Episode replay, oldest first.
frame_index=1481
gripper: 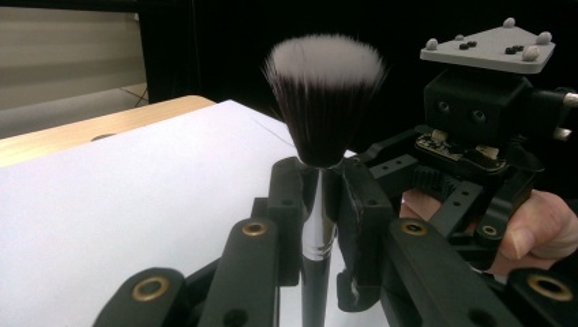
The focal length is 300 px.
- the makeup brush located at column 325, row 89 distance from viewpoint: 7.4 cm.
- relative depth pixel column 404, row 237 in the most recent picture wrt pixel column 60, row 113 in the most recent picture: -152.4 cm.
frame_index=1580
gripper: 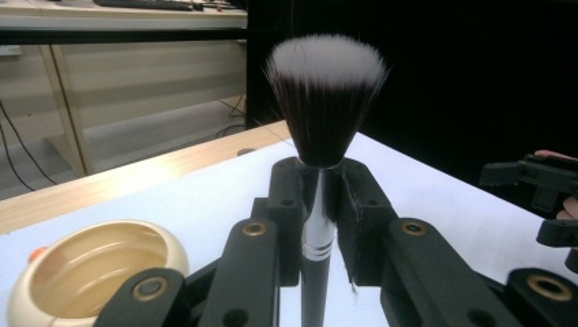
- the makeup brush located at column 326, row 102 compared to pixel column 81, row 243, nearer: The makeup brush located at column 326, row 102.
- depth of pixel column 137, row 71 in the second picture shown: 141.0 cm.
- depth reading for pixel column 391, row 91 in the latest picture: 112.4 cm.
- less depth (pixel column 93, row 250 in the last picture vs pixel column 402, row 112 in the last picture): Pixel column 93, row 250 in the last picture.
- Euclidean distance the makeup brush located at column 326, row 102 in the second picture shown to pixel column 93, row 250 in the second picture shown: 23.1 cm.
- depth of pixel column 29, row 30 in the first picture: 118.1 cm.
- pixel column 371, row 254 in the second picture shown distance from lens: 7.7 cm.
